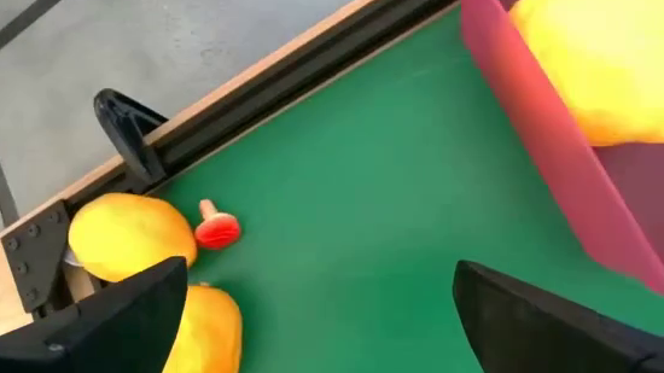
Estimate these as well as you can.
If a divider were set up midway between the yellow lemon at <128, 232> and the orange oval plastic fruit at <593, 31>, which compartment would the yellow lemon at <128, 232> end up in, from the camera's view: left or right?
(1) left (2) right
Answer: (1)
If y increases upward from the bottom of the image, is the y of the yellow lemon at <128, 232> minus the y of the orange oval plastic fruit at <593, 31> positive or negative?
(1) negative (2) positive
Answer: (1)
If a line-scan sensor read this frame column by column starting from the left edge, which would it capture first, the orange oval plastic fruit at <593, 31> or the yellow lemon at <128, 232>?
(1) the yellow lemon (2) the orange oval plastic fruit
Answer: (1)
